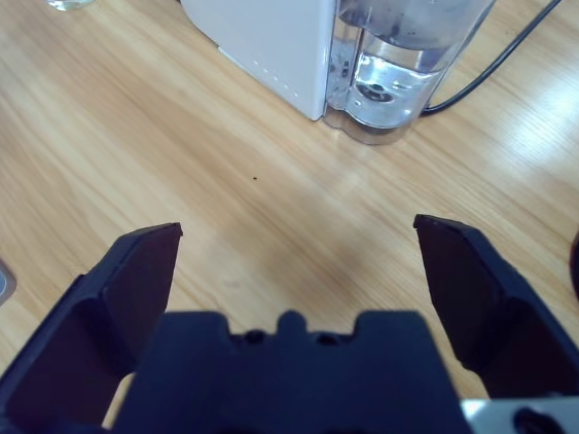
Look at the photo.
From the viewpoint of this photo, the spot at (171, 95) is thirty centimetres away.
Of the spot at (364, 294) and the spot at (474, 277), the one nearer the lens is the spot at (474, 277).
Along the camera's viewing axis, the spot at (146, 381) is five centimetres out.
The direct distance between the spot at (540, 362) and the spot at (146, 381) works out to eight centimetres.
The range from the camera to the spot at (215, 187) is twenty-six centimetres.
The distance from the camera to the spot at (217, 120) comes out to twenty-eight centimetres.
